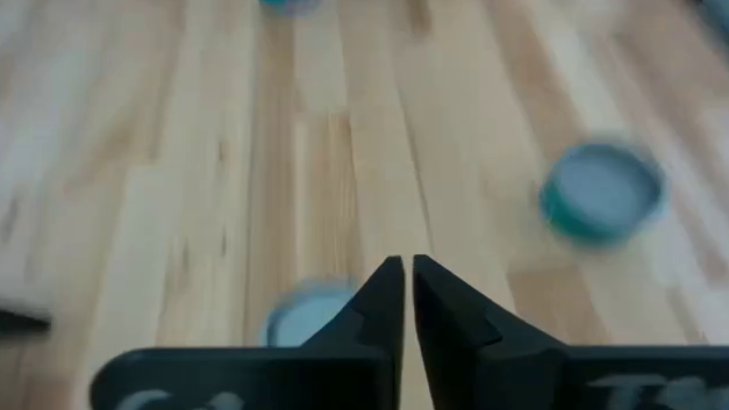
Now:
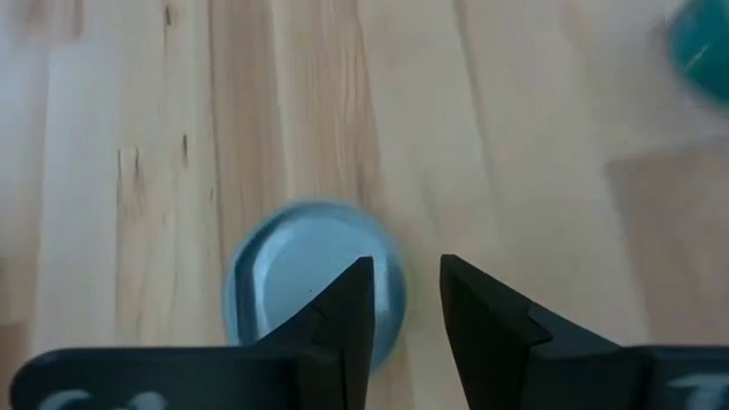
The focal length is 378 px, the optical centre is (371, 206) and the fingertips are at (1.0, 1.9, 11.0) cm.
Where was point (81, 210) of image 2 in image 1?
[135, 283]
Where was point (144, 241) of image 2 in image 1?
[184, 307]
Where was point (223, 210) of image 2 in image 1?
[249, 288]
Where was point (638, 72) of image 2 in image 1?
[521, 215]
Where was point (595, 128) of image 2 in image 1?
[498, 249]
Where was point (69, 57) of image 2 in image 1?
[144, 174]
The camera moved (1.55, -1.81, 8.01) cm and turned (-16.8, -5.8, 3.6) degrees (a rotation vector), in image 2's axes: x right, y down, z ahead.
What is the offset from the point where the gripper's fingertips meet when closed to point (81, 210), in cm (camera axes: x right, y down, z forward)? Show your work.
In image 1: (135, 283)
Lens distortion: small
Corrected for the turn = (135, 283) rotated by (16.8, 5.8, -3.6) degrees = (191, 182)
Parallax in x = 191 − 81 = 110 px
Pixels from centre = 191 − 371 = -180 px
Depth = (focal length × move right − pixels from centre × move ahead) / parallax = (378 × 1.55 − (-180) × 8.01) / 110 = (585.9 − (-1441.8)) / 110 = 2027.7 / 110 = 18.4 cm
Right of the camera ≈ -14.3 cm
Down from the camera ≈ 0.2 cm
Offset = (right, down, depth) − fingertips = (-14.3, 0.2, 18.4) − (1.0, 1.9, 11.0) = (-15.3, -1.7, 7.4) cm
If I closed now, would that point be between the fingertips? no
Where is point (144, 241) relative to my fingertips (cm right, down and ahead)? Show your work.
In image 1: (184, 307)
Lens distortion: small
Corrected for the turn = (184, 307) rotated by (16.8, 5.8, -3.6) degrees = (238, 201)
Parallax in x = 238 − 144 = 94 px
Pixels from centre = 238 − 371 = -133 px
Depth = (focal length × move right − pixels from centre × move ahead) / parallax = (378 × 1.55 − (-133) × 8.01) / 94 = (585.9 − (-1065.33)) / 94 = 1651.23 / 94 = 17.6 cm
Right of the camera = (x − centre x) × depth / focal length = (144 − 371) × 17.6 / 378 = -10.6 cm
Down from the camera = (y − centre y) × depth / focal length = (241 − 206) × 17.6 / 378 = 1.6 cm
Offset = (right, down, depth) − fingertips = (-10.6, 1.6, 17.6) − (1.0, 1.9, 11.0) = (-11.6, -0.3, 6.6) cm
If I closed now, would that point be between the fingertips? no
